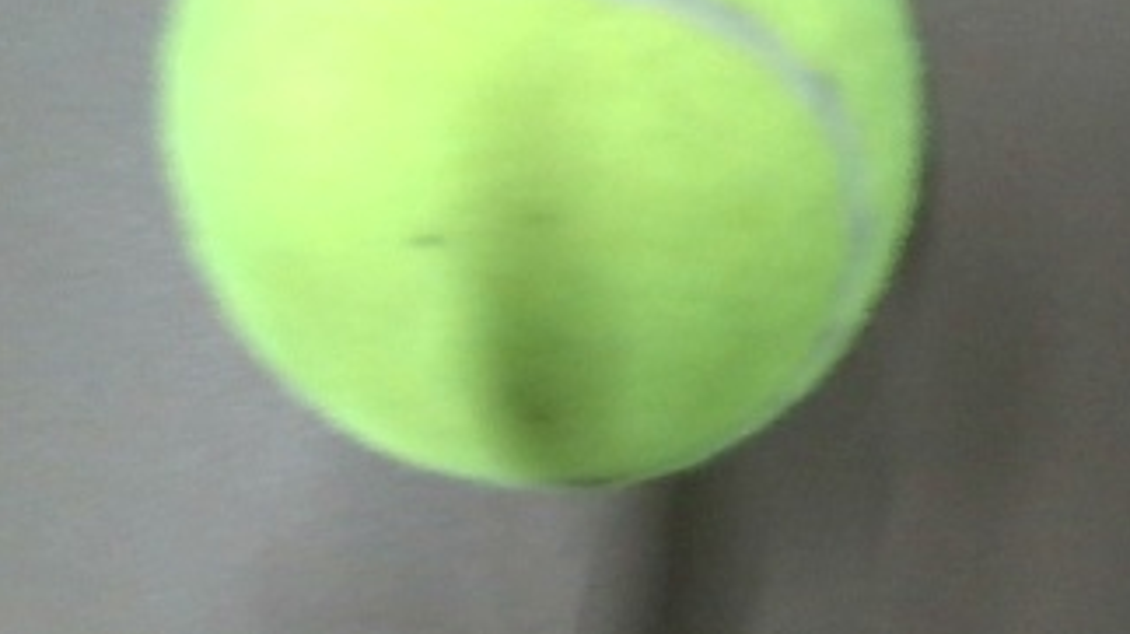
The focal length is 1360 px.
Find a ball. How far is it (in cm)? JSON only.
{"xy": [544, 103], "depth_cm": 9.8}
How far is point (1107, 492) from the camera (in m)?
0.156
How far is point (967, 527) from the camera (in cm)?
15.7
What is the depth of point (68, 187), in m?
0.153
